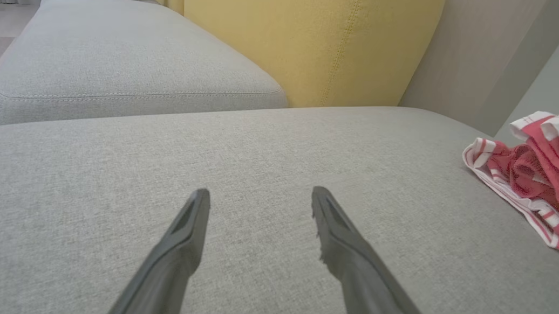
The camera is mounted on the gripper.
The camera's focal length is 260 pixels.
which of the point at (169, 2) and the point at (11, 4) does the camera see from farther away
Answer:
point at (11, 4)
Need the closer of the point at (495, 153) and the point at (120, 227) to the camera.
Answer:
point at (120, 227)
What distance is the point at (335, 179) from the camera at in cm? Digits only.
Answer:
24.5
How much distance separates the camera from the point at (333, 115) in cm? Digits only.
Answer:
42.0
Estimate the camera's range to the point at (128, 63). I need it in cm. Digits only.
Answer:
46.8
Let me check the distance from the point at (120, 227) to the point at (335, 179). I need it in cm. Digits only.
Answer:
17.7
